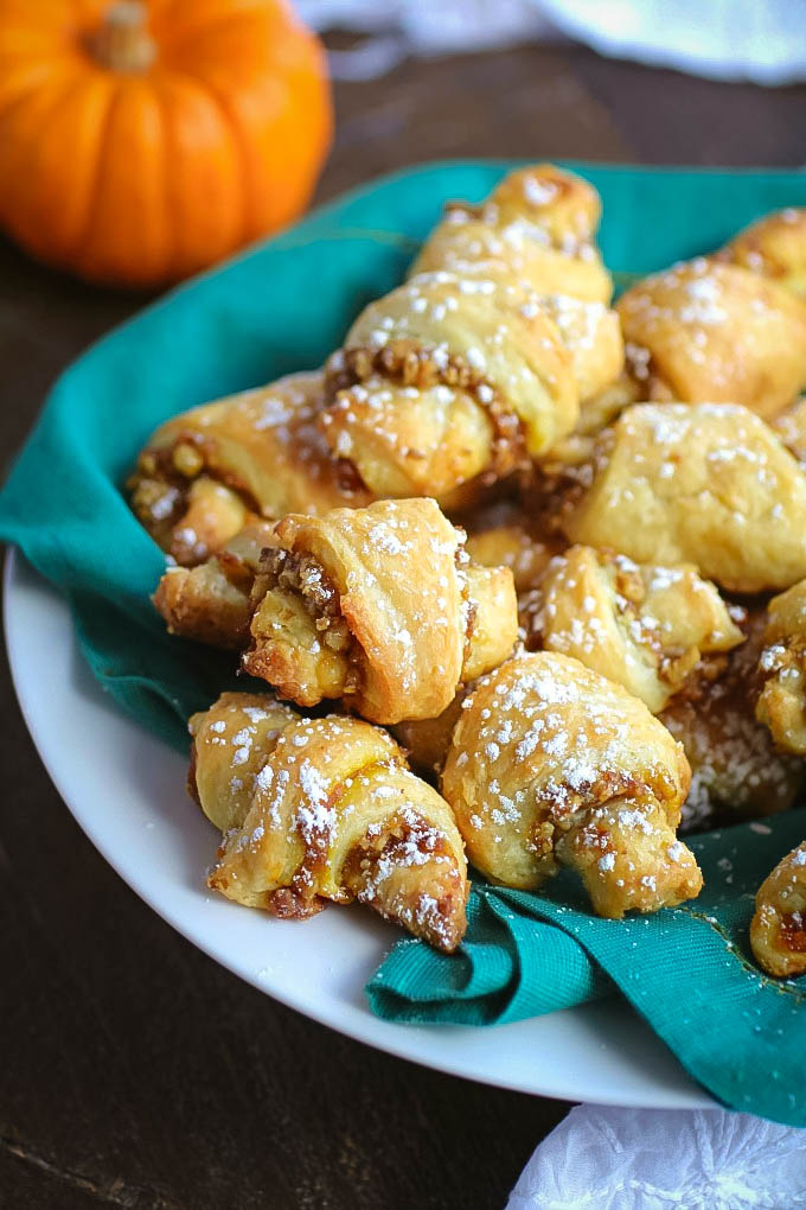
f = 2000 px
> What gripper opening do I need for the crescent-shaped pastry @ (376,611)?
0.046 m
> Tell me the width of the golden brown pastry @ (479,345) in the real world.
0.043 m
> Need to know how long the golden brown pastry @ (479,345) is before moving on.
0.073 m
